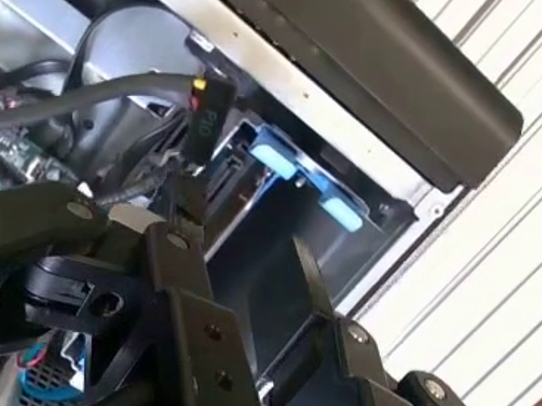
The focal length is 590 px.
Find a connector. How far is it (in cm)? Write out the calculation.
Location: (203, 114)
Edges: (201, 165), (215, 78)
Apparent span = sqrt((215 - 201)**2 + (165 - 78)**2) = 88 px
Real span ~ 2.3 cm
Depth = focal length * real span / apparent span = 590 * 2.3 / 88 = 15.4 cm
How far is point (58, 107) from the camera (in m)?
0.16
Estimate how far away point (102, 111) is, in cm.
32.8
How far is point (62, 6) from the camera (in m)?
0.22
